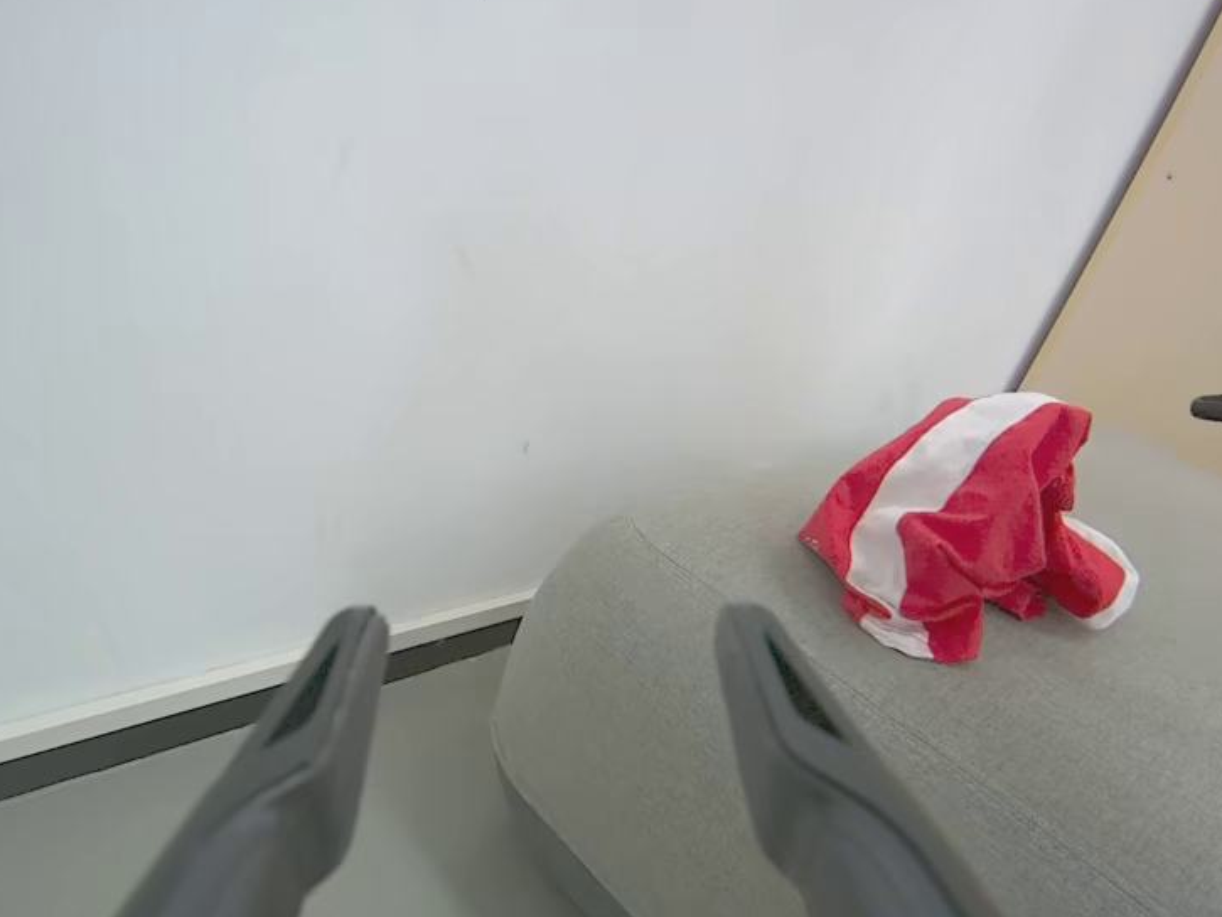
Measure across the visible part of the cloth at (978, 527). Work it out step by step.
Physical span ≈ 13.6 cm
Opposite edges: (835, 571), (1073, 499)
Apparent span = √((1073 − 835)² + (571 − 499)²) = 249 px
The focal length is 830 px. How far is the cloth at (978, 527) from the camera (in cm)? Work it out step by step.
Depth = focal length × physical span / apparent span = 830 × 13.6 / 249 = 45.3 cm
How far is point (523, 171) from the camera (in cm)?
61.9
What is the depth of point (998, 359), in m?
1.459
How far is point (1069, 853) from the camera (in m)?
0.377
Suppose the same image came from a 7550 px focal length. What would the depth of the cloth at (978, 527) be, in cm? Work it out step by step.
Depth = focal length × physical span / apparent span = 7550 × 13.6 / 249 = 412.4 cm
